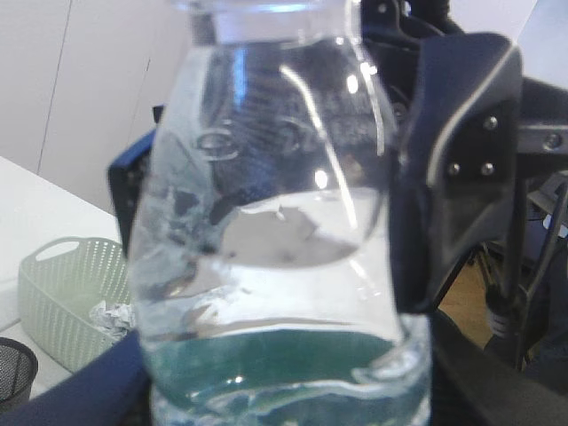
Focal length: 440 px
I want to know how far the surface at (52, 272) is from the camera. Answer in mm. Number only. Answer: 592
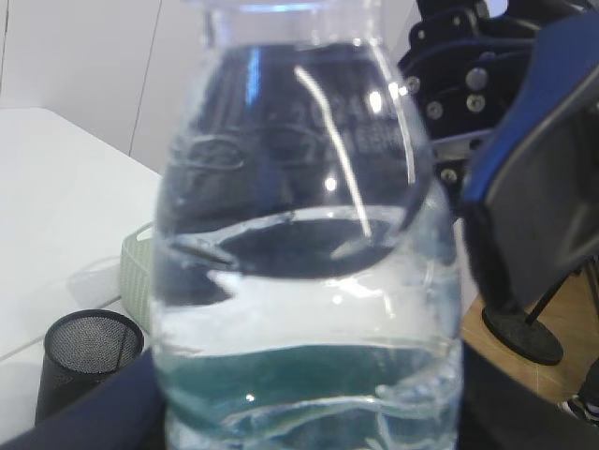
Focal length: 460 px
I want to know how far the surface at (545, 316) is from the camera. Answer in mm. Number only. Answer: 2697
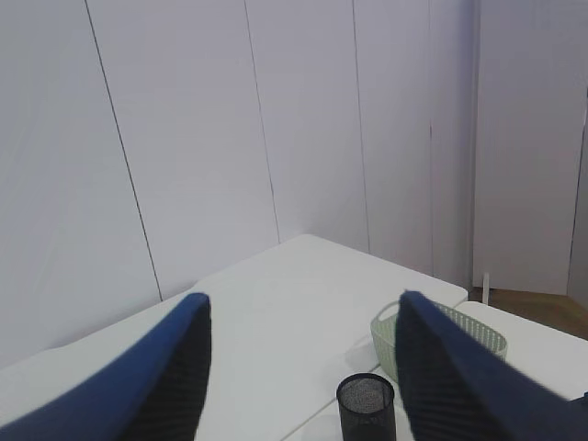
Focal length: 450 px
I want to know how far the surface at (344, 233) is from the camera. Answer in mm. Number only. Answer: 1610
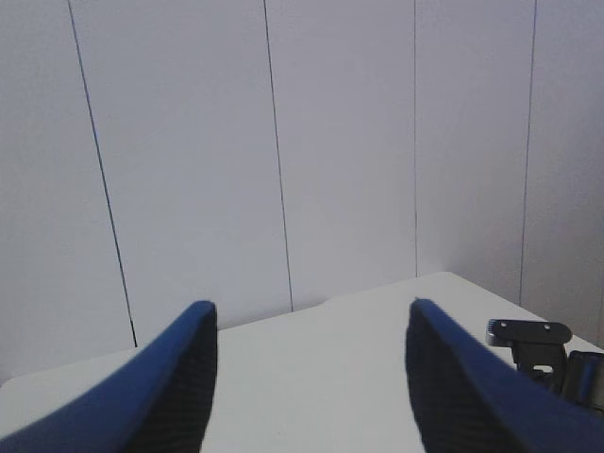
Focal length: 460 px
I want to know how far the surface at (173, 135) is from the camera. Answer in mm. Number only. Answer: 1027
